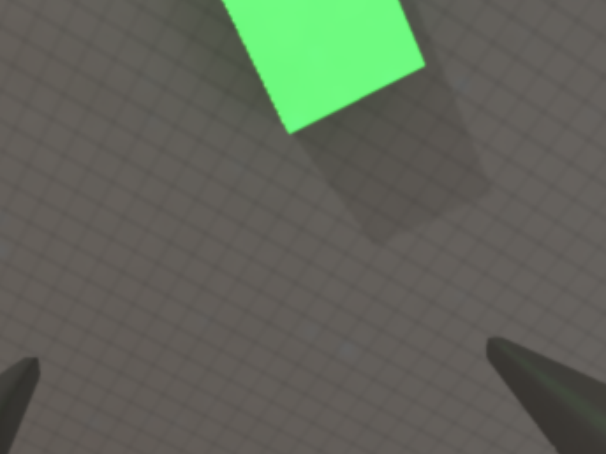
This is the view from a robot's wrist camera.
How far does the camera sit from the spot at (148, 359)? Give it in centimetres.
About 25.7 centimetres.
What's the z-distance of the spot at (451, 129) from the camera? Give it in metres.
I'd estimate 0.240 metres.
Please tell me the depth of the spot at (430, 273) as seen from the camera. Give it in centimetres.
The spot at (430, 273) sits about 25.9 centimetres away.
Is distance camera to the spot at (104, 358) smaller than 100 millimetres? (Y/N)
N
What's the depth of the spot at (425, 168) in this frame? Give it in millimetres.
It's about 244 millimetres away.
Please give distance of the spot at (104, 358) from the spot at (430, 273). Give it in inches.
Just about 5.4 inches.
